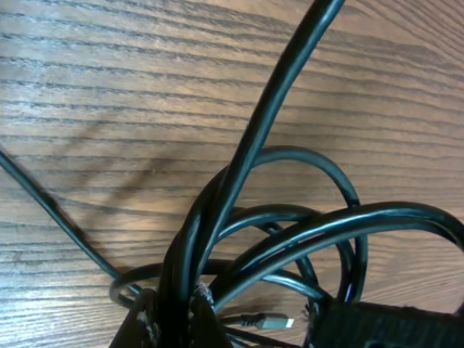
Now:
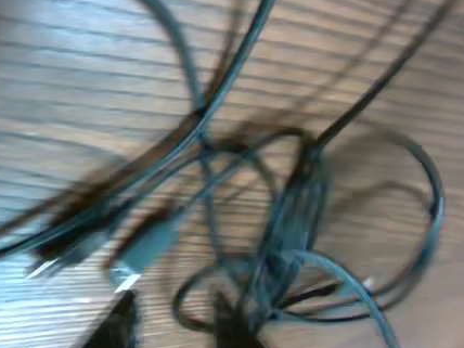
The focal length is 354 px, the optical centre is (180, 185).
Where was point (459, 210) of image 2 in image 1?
hidden
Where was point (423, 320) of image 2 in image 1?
out of view
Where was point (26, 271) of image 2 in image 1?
out of view
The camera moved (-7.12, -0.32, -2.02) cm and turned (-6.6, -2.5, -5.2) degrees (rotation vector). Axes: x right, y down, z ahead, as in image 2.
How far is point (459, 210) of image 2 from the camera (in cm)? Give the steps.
Match in image 1: hidden, so can't triangulate
Estimated depth ≈ 30.5 cm
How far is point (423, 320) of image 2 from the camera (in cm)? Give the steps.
Match in image 1: out of view, so can't triangulate
Estimated depth ≈ 39.4 cm
